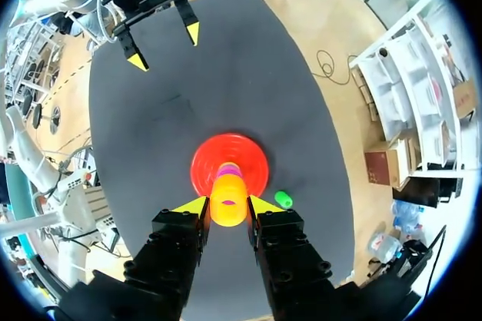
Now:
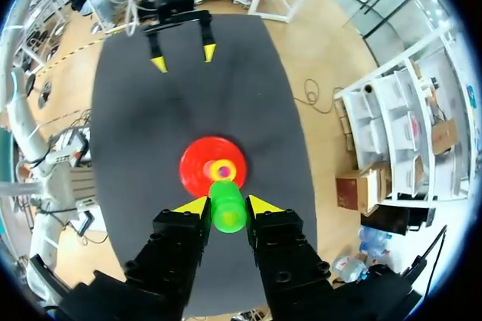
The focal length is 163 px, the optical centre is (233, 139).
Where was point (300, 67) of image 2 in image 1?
[309, 39]
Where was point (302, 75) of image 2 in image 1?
[313, 47]
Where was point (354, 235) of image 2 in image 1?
[387, 211]
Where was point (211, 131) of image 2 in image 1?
[221, 127]
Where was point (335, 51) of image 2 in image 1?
[341, 18]
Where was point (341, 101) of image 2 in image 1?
[358, 69]
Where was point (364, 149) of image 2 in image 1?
[389, 118]
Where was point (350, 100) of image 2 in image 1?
[366, 67]
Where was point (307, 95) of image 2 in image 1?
[322, 68]
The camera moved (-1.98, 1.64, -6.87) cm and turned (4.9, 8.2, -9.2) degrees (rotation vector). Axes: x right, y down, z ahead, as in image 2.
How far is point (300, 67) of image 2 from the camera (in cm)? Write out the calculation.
Match in image 1: (309, 39)
Lens distortion: too large to triangulate
Depth ≈ 137.3 cm
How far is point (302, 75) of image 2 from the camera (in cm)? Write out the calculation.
Match in image 1: (313, 47)
Lens distortion: too large to triangulate
Depth ≈ 135.7 cm
